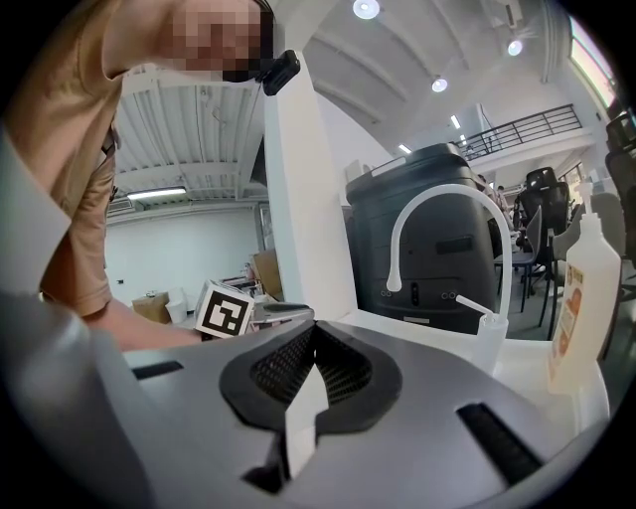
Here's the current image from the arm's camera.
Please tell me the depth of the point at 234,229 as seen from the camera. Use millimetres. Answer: 3557 millimeters.
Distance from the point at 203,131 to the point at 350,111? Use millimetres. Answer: 3772 millimeters.
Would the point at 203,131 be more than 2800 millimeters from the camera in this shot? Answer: No.
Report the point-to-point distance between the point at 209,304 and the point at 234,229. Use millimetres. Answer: 3993 millimeters.
